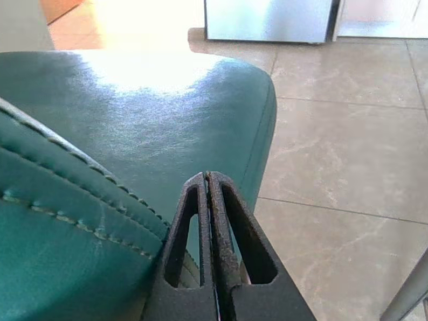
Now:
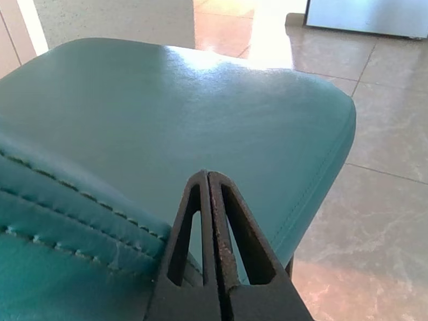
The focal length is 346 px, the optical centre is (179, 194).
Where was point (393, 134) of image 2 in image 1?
[303, 155]
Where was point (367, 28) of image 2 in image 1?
[266, 37]
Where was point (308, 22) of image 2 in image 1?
[209, 36]
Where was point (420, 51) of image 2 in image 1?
[321, 56]
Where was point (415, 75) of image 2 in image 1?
[318, 83]
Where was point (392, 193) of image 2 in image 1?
[307, 228]
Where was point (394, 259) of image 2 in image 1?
[316, 314]
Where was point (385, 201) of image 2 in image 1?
[300, 240]
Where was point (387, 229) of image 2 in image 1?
[305, 276]
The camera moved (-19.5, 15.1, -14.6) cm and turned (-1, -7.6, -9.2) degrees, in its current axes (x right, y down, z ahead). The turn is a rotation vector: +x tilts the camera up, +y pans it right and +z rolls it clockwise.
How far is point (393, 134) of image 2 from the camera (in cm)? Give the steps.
In image 1: (303, 155)
Lens distortion: small
Without the rotation = (303, 155) rotated by (1, 7.6, 9.2) degrees = (363, 172)
Disparity in y = 172 − 134 = 38 px
Pixels from centre = 172 − 194 = -22 px
Depth = (focal length × move down − pixels from centre × move ahead) ÷ disparity = (346 × 15.1 − (-22) × (-14.6)) ÷ 38 = (5224.6 − 321.2) ÷ 38 = 4903.4 ÷ 38 = 129.0 cm
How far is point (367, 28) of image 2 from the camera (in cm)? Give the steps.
In image 1: (266, 37)
Lens distortion: small
Without the rotation = (266, 37) rotated by (1, 7.6, 9.2) degrees = (344, 42)
Disparity in x = 344 − 367 = -23 px
Pixels from centre = 344 − 179 = 165 px
Depth = (focal length × move right − pixels from centre × move ahead) ÷ disparity = (346 × (-19.5) − 165 × (-14.6)) ÷ (-23) = (-6747 − (-2409)) ÷ (-23) = -4338 ÷ (-23) = 188.6 cm
